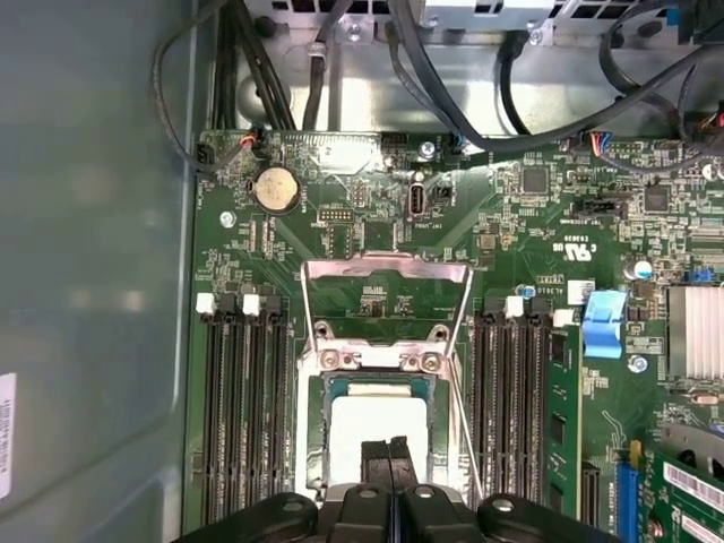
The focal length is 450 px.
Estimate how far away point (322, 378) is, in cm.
20.7
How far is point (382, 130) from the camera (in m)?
0.229
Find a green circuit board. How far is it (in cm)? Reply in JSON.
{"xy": [549, 220], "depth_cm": 21.2}
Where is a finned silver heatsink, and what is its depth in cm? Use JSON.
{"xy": [695, 306], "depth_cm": 20.0}
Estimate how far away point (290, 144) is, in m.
0.216
